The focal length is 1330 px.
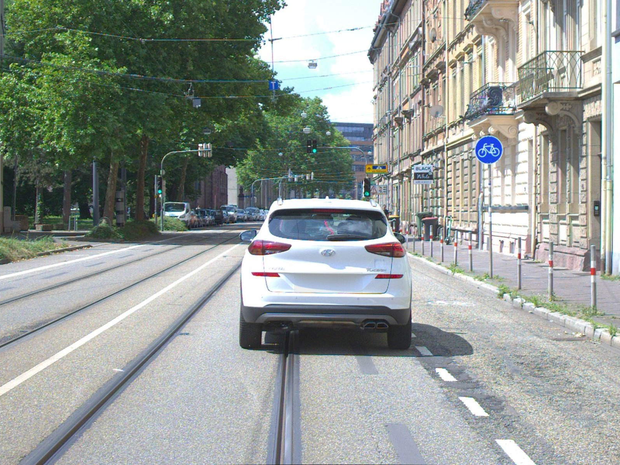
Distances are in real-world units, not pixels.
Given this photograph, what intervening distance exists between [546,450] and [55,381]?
183 inches

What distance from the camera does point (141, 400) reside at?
10617 mm

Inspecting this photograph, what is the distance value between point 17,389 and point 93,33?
44537 mm

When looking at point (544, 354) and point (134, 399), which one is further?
point (544, 354)

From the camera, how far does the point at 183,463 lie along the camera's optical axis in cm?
792

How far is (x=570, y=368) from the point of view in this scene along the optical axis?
13.2 m

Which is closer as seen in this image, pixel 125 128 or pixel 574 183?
pixel 574 183

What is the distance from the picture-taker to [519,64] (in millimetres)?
40833

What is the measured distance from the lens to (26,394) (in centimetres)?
1067

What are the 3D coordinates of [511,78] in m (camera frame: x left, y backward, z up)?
(-6.49, -42.74, 4.95)

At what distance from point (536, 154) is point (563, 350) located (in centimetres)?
2381

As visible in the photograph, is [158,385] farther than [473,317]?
No

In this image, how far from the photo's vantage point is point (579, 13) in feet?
105

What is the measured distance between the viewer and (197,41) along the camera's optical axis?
2320 inches

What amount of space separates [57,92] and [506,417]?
47025 mm

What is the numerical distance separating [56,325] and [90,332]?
1.20 metres

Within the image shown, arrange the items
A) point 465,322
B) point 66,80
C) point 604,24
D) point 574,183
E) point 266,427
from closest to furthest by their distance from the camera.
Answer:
1. point 266,427
2. point 465,322
3. point 604,24
4. point 574,183
5. point 66,80

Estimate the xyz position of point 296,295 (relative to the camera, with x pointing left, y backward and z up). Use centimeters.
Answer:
(13, -1331, -63)

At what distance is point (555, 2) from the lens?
35.6 meters

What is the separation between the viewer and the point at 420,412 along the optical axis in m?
10.1

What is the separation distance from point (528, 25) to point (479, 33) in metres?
11.5

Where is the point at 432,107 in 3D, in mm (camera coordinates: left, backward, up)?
(-6596, -71563, 6723)

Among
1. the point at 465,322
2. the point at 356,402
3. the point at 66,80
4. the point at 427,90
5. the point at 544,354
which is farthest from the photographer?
the point at 427,90
